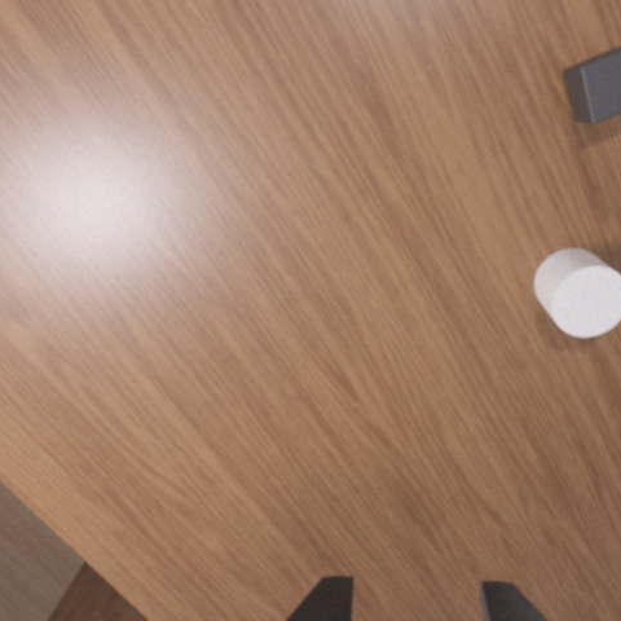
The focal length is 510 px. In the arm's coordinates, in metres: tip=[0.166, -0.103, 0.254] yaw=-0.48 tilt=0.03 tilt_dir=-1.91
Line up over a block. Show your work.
Block: pixel (607, 84)
Where the gripper would land: (397, 299)
Error right in the image ≈ 0.083 m
Error up in the image ≈ 0.109 m
Image right, in the arm's axes = (cos(yaw), sin(yaw)) = (cos(-0.48), sin(-0.48)) = (0.887, -0.462)
Image up, in the arm's axes = (-sin(yaw), cos(yaw)) = (0.462, 0.887)
Move = error right × image right + error up × image up = 0.083 × (0.887, -0.462) + 0.109 × (0.462, 0.887) = (0.124, 0.058) m
Target = tip + move = (0.166, -0.103) + (0.124, 0.058) = (0.290, -0.045) m
Length of the move = √(0.124² + 0.058²) = 0.137 m
Already lined up (within 0.02 m)? 0.137 ≥ 0.02, so no
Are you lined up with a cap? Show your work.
Cap: pixel (581, 293)
Where the gripper would land: (397, 299)
Error right in the image ≈ 0.086 m
Error up in the image ≈ 0.018 m
Image right, in the arm's axes = (cos(yaw), sin(yaw)) = (cos(-0.48), sin(-0.48)) = (0.887, -0.462)
Image up, in the arm's axes = (-sin(yaw), cos(yaw)) = (0.462, 0.887)
Move = error right × image right + error up × image up = 0.086 × (0.887, -0.462) + 0.018 × (0.462, 0.887) = (0.085, -0.024) m
Target = tip + move = (0.166, -0.103) + (0.085, -0.024) = (0.251, -0.127) m
Length of the move = √(0.085² + (-0.024)²) = 0.088 m
Lined up (within 0.02 m)? 0.088 ≥ 0.02, so no
